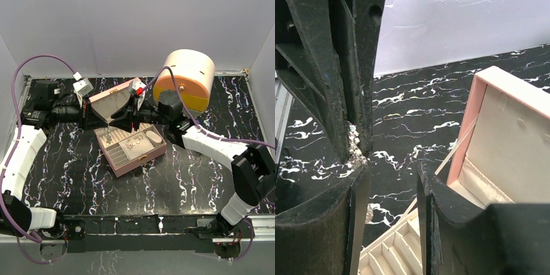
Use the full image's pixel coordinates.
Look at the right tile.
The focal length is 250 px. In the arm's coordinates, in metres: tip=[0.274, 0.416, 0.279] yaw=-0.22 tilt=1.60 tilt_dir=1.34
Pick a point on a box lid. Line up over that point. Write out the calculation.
Box lid: at (528, 108)
Where the gripper would land: (416, 259)
Error right in the image ≈ 0.109 m
Error up in the image ≈ 0.067 m
Image right, in the arm's axes = (cos(yaw), sin(yaw)) = (cos(-0.22), sin(-0.22)) = (0.976, -0.218)
Image up, in the arm's axes = (-sin(yaw), cos(yaw)) = (0.218, 0.976)
Move = error right · image right + error up · image up = 0.109 · (0.976, -0.218) + 0.067 · (0.218, 0.976) = (0.121, 0.042) m
Target = tip + move = (0.274, 0.416) + (0.121, 0.042) = (0.395, 0.458) m
Distance to move = √(0.121² + 0.042²) = 0.128 m
Lined up already (within 0.02 m)? 0.128 ≥ 0.02, so no
